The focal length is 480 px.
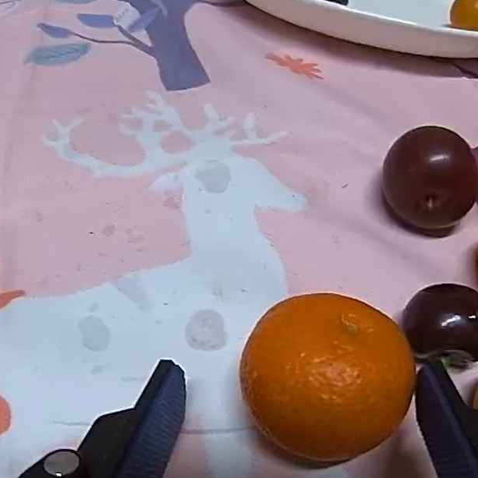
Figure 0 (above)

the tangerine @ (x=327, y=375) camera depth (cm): 10.5
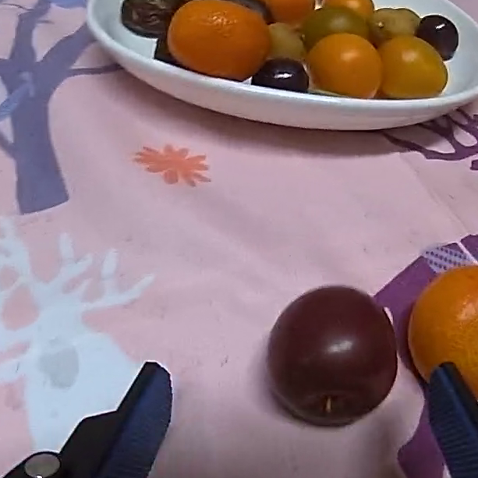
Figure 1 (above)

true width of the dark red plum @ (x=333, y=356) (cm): 3.7
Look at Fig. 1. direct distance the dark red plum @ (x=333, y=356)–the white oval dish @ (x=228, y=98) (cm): 12.1
